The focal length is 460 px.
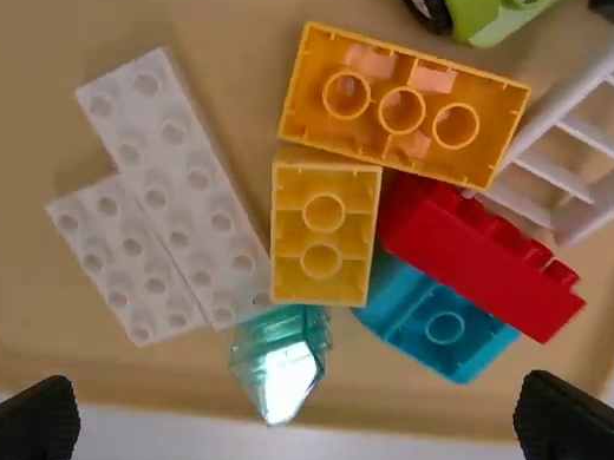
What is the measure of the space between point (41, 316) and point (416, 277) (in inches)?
6.14

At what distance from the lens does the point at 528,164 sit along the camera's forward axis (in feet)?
0.483

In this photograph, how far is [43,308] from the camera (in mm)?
191

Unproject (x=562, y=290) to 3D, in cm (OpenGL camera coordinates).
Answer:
(7.8, -1.9, -14.2)

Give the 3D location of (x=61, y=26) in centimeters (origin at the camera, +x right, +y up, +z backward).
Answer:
(-8.0, 6.6, -14.8)

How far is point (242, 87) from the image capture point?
15.5 centimetres

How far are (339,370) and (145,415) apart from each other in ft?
0.309

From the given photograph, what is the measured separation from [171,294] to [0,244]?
0.073 meters

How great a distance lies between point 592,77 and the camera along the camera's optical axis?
0.121m

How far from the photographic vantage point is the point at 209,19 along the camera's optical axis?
0.480 ft

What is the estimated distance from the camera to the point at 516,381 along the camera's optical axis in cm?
20.0

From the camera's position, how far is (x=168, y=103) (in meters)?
0.150

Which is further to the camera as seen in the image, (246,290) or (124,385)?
(124,385)

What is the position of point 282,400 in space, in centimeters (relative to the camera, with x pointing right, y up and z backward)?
(-1.0, -6.7, -18.0)

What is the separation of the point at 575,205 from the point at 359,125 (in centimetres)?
8.1

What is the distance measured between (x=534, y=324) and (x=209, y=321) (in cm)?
11.7

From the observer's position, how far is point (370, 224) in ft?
0.483

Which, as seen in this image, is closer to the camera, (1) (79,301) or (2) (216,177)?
(2) (216,177)

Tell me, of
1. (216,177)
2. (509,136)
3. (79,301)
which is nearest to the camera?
(509,136)

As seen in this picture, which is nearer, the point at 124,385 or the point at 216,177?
the point at 216,177

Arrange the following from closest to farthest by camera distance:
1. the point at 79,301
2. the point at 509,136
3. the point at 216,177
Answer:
the point at 509,136
the point at 216,177
the point at 79,301

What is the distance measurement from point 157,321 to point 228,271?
38 millimetres

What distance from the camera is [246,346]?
0.179m
